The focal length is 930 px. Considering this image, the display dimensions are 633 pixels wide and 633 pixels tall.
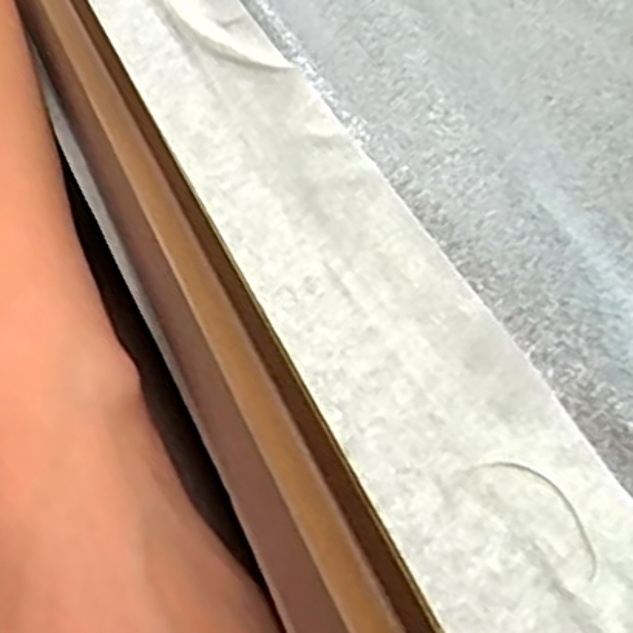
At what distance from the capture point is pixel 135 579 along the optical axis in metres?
0.20

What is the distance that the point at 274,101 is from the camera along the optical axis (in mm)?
230

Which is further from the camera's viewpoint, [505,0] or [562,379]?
[505,0]

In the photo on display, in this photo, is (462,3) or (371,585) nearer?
(371,585)

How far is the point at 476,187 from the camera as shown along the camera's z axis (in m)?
0.21

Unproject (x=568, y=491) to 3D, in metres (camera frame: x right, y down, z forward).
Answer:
(0.042, 0.029, 0.171)

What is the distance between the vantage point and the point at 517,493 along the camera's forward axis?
0.17 meters

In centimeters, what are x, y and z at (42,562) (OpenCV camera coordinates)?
(-5.8, 5.2, 19.9)

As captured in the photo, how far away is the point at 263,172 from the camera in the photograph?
0.719 feet

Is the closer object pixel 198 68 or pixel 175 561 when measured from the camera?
pixel 175 561

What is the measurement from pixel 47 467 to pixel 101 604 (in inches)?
1.24

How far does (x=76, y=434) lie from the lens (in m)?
0.21

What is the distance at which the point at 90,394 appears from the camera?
0.22 metres

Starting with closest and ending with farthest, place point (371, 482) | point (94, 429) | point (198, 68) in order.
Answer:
point (371, 482)
point (94, 429)
point (198, 68)

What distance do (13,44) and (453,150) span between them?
151 mm

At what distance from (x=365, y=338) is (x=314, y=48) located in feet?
0.30

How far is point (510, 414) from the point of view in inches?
7.00

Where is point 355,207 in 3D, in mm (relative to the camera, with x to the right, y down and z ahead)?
(8, -24, 207)

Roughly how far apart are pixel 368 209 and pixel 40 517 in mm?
98

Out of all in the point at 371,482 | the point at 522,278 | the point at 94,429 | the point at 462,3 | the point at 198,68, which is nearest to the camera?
the point at 371,482

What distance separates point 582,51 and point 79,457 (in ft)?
0.57

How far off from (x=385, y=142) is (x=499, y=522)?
9.1 cm

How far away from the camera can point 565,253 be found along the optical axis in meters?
0.20
